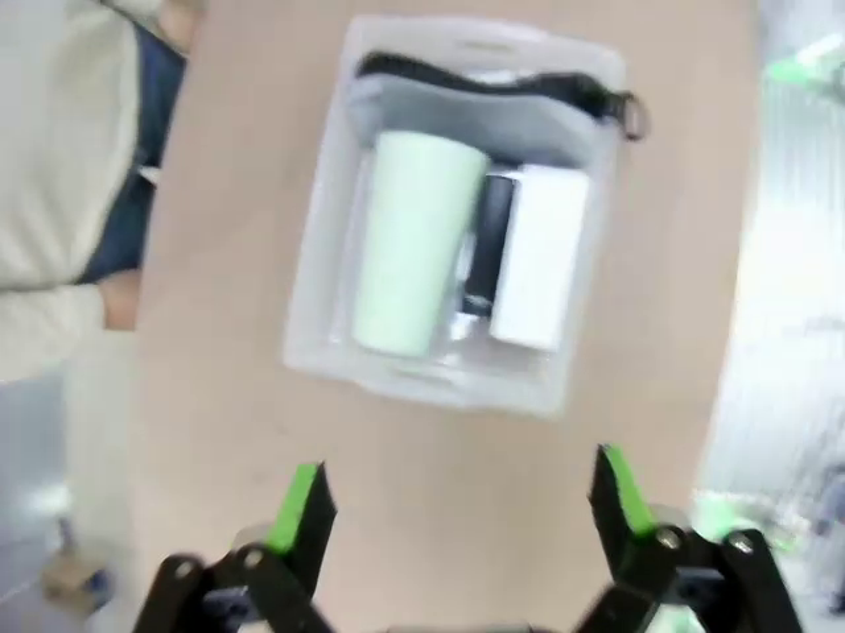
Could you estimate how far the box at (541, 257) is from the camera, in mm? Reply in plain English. Seen from the camera, the box at (541, 257) lies at a depth of 336 millimetres.
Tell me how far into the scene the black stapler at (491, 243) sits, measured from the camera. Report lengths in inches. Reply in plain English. From the lens, the black stapler at (491, 243) is about 14.0 inches away.
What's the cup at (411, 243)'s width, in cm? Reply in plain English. A gripper closing on the cup at (411, 243) needs an opening of about 7.2 centimetres.
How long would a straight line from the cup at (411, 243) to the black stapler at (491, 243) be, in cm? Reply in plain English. The actual distance between the cup at (411, 243) and the black stapler at (491, 243) is close to 6.1 centimetres.
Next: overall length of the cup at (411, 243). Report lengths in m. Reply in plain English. Taking its longest dimension, the cup at (411, 243) measures about 0.169 metres.
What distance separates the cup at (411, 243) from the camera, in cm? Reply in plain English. The cup at (411, 243) lies at roughly 34.7 centimetres from the camera.
